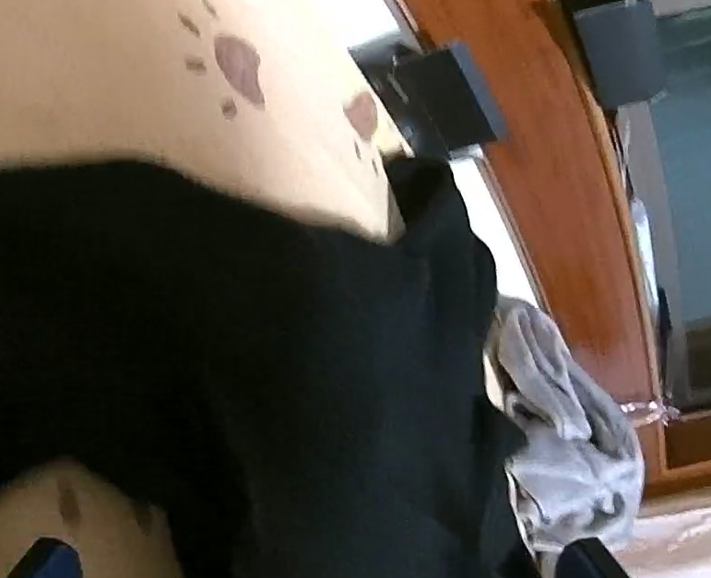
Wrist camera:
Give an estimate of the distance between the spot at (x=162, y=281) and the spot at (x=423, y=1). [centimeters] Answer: 31.8 cm.
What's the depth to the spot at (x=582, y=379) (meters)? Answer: 0.516 m.
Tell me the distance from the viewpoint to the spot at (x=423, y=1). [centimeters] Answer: 36.7 cm.
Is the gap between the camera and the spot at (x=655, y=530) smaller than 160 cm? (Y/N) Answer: Y.
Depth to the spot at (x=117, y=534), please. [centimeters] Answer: 12.6 cm.
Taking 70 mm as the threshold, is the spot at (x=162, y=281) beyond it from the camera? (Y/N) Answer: Y.
